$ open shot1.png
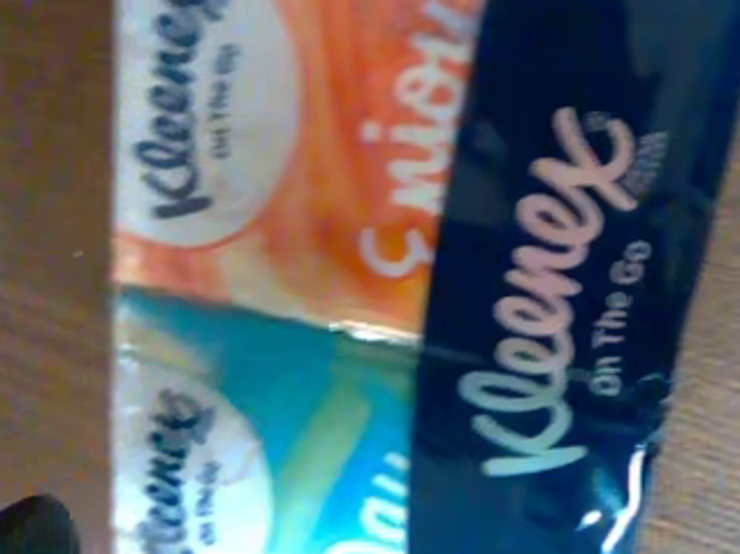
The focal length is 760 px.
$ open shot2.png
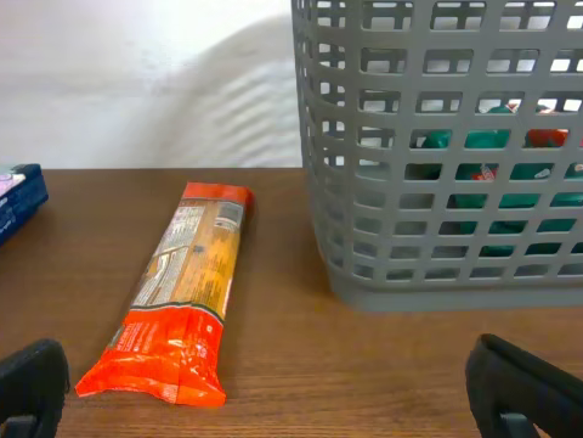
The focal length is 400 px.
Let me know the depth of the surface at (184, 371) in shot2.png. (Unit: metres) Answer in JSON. {"answer_m": 0.259}
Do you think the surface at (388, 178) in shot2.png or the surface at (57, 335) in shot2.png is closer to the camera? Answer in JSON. {"answer": "surface at (388, 178) in shot2.png"}
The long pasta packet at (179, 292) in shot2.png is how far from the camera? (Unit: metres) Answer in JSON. {"answer_m": 0.310}
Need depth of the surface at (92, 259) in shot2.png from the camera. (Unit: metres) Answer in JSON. {"answer_m": 0.407}
